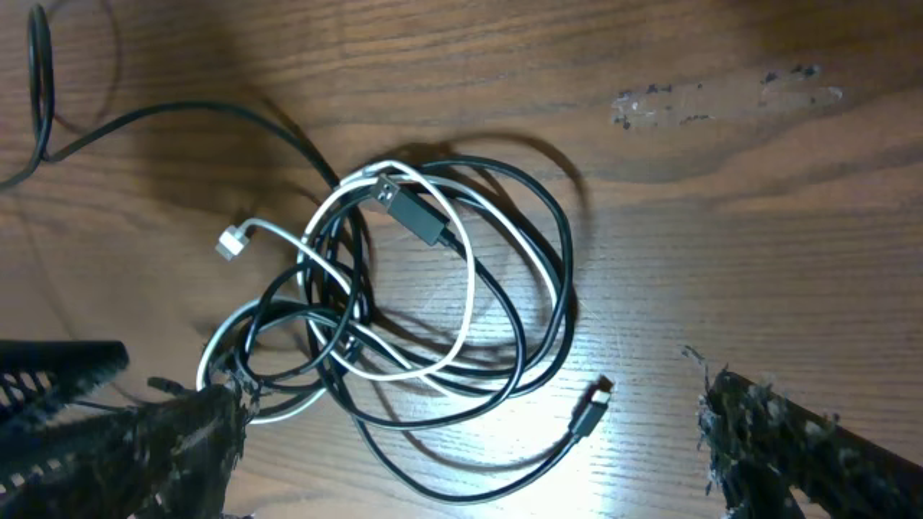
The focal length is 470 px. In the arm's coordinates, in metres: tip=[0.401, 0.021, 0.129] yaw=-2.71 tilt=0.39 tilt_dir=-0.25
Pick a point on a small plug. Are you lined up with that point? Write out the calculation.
Small plug: pixel (232, 242)
Going straight down, the gripper lands at: (546, 281)
Error right in the picture ≈ -0.181 m
Error up in the picture ≈ 0.009 m
Picture right, in the arm's axes = (cos(yaw), sin(yaw)) = (cos(-2.71), sin(-2.71)) = (-0.908, -0.418)
Picture up, in the arm's axes = (-sin(yaw), cos(yaw)) = (0.418, -0.908)
Move = error right × picture right + error up × picture up = -0.181 × (-0.908, -0.418) + 0.009 × (0.418, -0.908) = (0.168, 0.067) m
Target = tip + move = (0.401, 0.021) + (0.168, 0.067) = (0.569, 0.088) m
Distance to move = √(0.168² + 0.067²) = 0.181 m
Lined up (within 0.02 m)? 0.181 ≥ 0.02, so no
